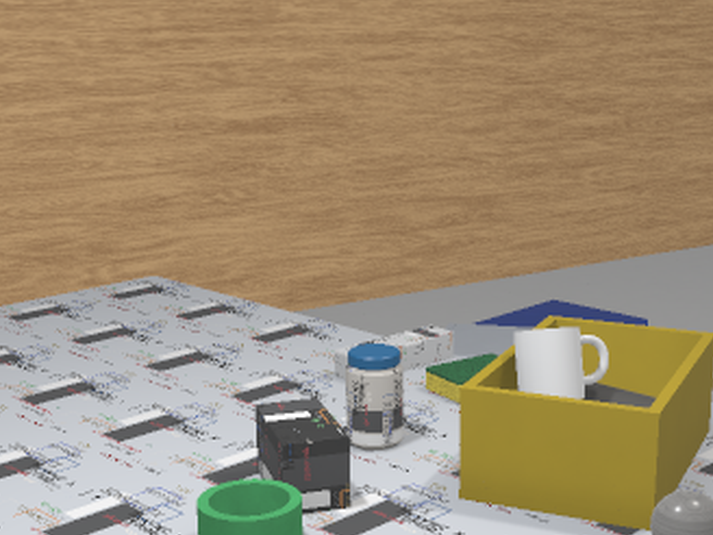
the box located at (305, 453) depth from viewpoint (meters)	1.20
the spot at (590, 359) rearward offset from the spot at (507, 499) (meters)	0.24
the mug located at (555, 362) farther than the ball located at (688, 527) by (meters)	0.21
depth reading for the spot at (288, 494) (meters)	1.15
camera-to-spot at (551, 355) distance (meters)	1.27
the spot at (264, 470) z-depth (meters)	1.29
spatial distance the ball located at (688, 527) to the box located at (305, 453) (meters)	0.37
